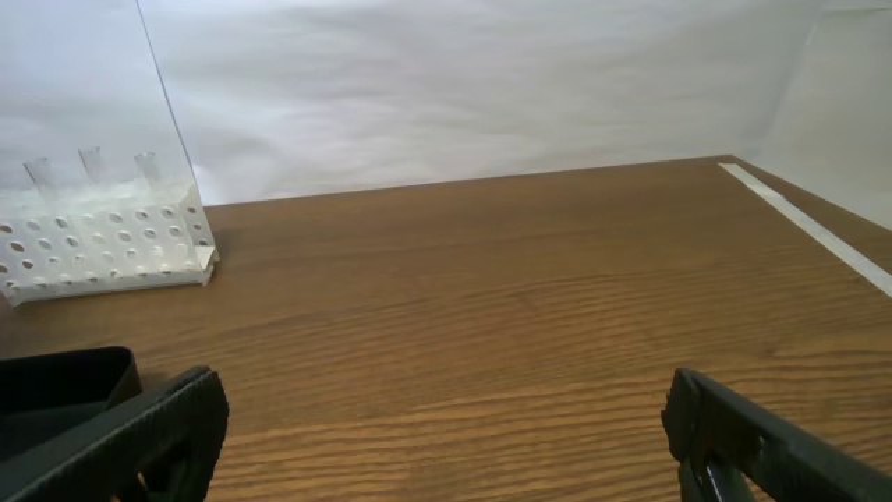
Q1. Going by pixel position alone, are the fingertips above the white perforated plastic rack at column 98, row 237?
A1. no

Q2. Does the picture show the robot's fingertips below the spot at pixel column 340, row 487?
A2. no

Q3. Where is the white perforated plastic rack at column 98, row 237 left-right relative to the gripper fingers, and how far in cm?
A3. left: 33.5

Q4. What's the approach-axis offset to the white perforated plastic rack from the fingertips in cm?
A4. 26.3

